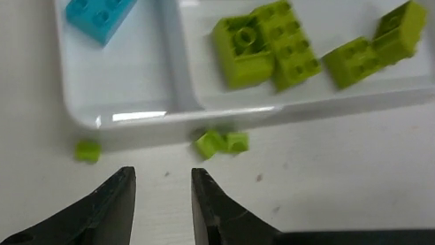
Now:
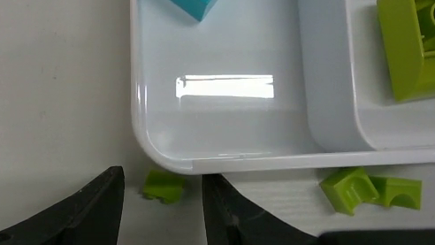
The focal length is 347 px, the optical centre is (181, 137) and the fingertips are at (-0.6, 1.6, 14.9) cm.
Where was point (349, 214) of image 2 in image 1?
[210, 159]
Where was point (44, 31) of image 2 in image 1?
out of view
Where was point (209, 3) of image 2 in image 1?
[107, 34]
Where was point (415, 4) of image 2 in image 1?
[229, 31]
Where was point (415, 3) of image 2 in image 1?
[227, 31]
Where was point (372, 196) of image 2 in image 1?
[220, 145]
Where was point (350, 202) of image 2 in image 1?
[209, 151]
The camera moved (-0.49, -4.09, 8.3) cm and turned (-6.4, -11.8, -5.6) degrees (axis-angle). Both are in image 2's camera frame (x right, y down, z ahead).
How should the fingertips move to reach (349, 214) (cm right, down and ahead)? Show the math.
Same point in image 1: (210, 159)
Lens distortion: small
Without the rotation = (210, 159) rotated by (6.4, 11.8, 5.6) degrees = (284, 127)
Disparity in y = 127 - 214 = -87 px
Pixels from centre = 127 - 137 = -10 px
Depth = (focal length · move down - pixels from centre · move ahead) / disparity = (347 · (-4.09) - (-10) · 8.3) / (-87) = (-1419.23 - (-83)) / (-87) = -1336.23 / (-87) = 15.4 cm
Right of the camera = (x - centre x) · depth / focal length = (349 - 181) · 15.4 / 347 = 7.5 cm
Down from the camera = (y - centre y) · depth / focal length = (214 - 137) · 15.4 / 347 = 3.4 cm
From the fingertips = (right, down, depth) - fingertips = (7.5, 3.4, 15.4) - (-0.6, 1.6, 14.9) = (8.1, 1.8, 0.5) cm
Between the fingers? no
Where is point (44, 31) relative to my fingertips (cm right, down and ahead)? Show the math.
Same point in image 1: out of view, so can't triangulate
Depth by eye ≈ 15.3 cm
Right of the camera = (x - centre x) · depth / focal length = (44 - 181) · 15.3 / 347 = -6.0 cm
Down from the camera = (y - centre y) · depth / focal length = (31 - 137) · 15.3 / 347 = -4.7 cm
From the fingertips = (right, down, depth) - fingertips = (-6.0, -4.7, 15.3) - (-0.6, 1.6, 14.9) = (-5.4, -6.3, 0.4) cm
Between the fingers? no
